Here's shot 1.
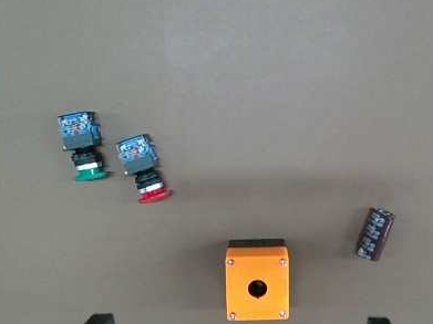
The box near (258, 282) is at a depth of 492 millimeters.
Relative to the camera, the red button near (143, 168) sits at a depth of 509 millimeters.
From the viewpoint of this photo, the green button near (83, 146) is 513 millimeters away.
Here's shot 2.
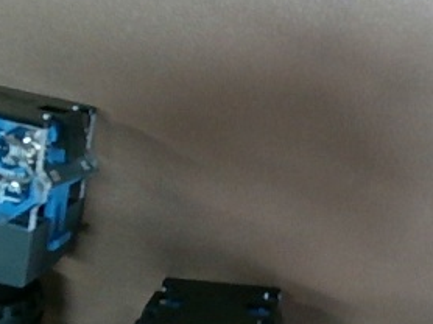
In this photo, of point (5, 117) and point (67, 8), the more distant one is point (67, 8).
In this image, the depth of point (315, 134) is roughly 149 millimeters.
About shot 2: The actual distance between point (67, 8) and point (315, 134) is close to 67 millimeters.
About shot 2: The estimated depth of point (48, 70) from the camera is 155 millimeters.
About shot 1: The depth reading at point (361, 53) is 494 millimeters.
